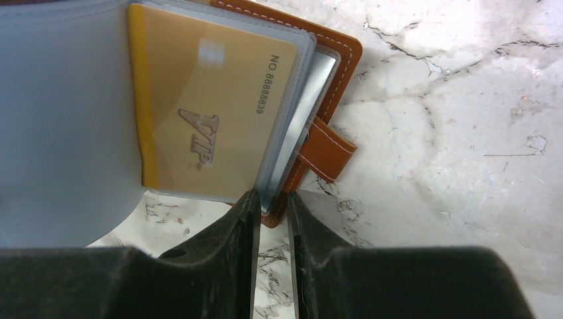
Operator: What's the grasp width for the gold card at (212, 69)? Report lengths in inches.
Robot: 2.1in
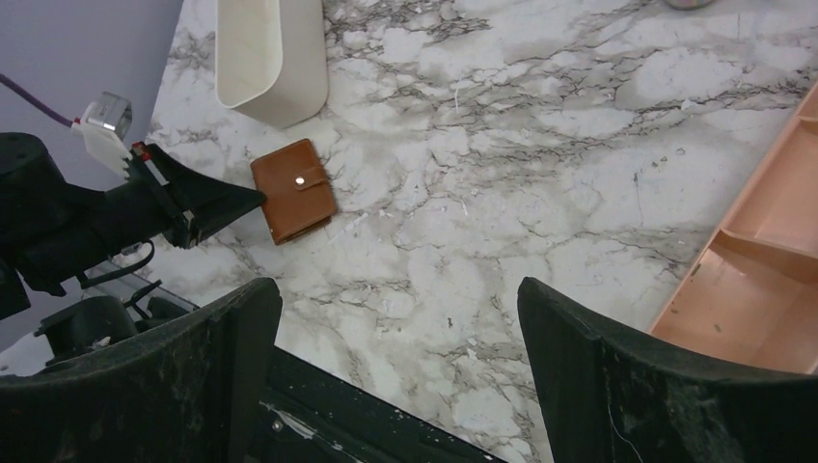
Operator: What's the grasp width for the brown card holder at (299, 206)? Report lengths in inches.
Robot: 3.1in
